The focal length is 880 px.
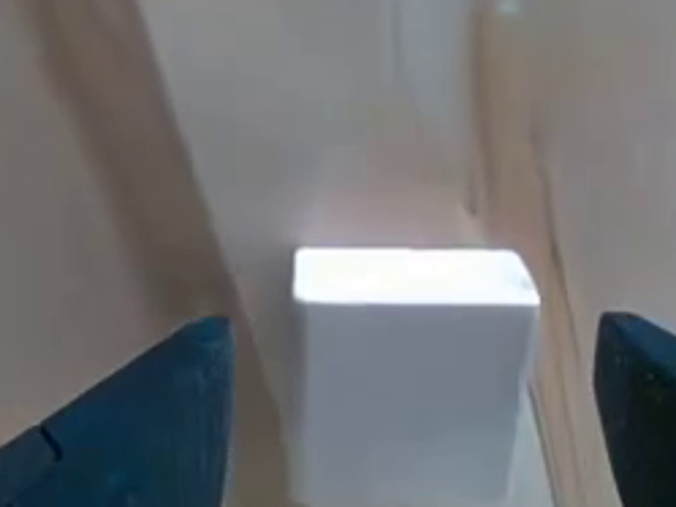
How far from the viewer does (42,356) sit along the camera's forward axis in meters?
0.123

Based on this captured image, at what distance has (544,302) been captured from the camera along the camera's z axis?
12.3 centimetres

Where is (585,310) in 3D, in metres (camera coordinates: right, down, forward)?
(0.035, 0.008, 0.124)

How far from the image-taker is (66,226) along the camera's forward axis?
11.5 cm

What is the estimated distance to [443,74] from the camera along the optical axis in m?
0.108

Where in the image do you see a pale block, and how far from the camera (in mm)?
[403,375], 111 mm

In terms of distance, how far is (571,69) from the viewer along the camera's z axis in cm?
10.9

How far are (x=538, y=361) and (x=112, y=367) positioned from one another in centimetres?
6.0

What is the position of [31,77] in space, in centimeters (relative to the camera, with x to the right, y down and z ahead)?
(-3.7, -2.2, 10.6)

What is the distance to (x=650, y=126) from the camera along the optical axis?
0.113 m

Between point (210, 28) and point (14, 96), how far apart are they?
26 mm

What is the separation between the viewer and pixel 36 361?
0.123m

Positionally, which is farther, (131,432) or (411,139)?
(411,139)

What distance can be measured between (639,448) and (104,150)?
0.072 meters

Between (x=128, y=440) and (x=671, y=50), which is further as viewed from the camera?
(x=671, y=50)

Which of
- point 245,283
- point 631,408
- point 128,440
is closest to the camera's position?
point 128,440

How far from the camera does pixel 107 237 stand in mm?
116

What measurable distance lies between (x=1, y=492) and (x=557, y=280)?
8.0 cm
